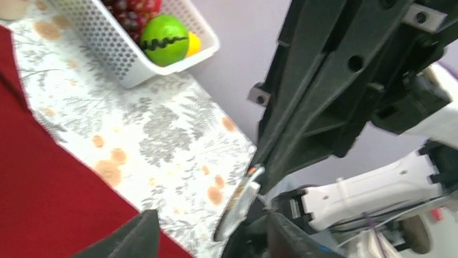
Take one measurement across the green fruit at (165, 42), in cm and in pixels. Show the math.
Actual size: about 7.7 cm
Endpoints: (154, 19), (176, 62)
Apparent size = sqrt((176 - 154)^2 + (62 - 19)^2) = 48 px
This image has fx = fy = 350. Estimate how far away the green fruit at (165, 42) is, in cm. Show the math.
Distance = focal length * actual size / apparent size = 350 * 7.7 / 48 = 56.1 cm
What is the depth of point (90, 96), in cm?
56.3
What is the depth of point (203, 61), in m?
0.81
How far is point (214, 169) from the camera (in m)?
0.70
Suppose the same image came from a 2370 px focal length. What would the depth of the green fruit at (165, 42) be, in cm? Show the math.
Distance = focal length * actual size / apparent size = 2370 * 7.7 / 48 = 380.2 cm
